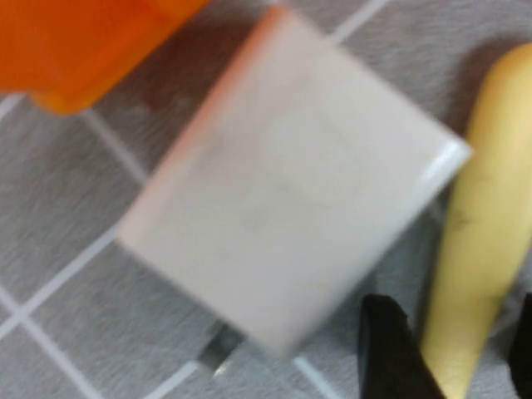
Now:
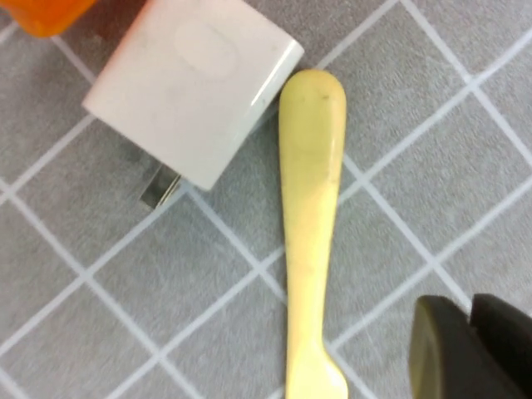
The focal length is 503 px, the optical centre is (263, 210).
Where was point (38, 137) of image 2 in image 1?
[58, 243]
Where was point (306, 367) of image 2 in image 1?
out of view
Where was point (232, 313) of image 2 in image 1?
out of view
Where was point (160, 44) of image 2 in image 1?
[239, 149]
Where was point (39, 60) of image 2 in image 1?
[59, 138]
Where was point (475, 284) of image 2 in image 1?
out of view
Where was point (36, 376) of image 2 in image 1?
out of view
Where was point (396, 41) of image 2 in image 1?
out of view
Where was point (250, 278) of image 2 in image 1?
out of view
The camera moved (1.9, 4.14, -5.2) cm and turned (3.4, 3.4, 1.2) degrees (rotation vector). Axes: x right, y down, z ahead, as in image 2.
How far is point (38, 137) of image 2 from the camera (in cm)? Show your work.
Same point in image 1: (58, 243)
Lens distortion: small
Corrected for the turn = (58, 243) rotated by (-3.4, -3.4, -1.2) degrees = (22, 279)
Parallax in y = 279 - 137 = 142 px
Pixels from centre = 279 - 210 = 69 px
Depth = (focal length * move down - pixels from centre * move ahead) / parallax = (503 * 4.14 - 69 * (-5.2)) / 142 = (2082.42 - (-358.8)) / 142 = 2441.22 / 142 = 17.2 cm
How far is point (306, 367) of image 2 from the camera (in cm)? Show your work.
Same point in image 1: out of view, so can't triangulate
Estimated depth ≈ 17.7 cm
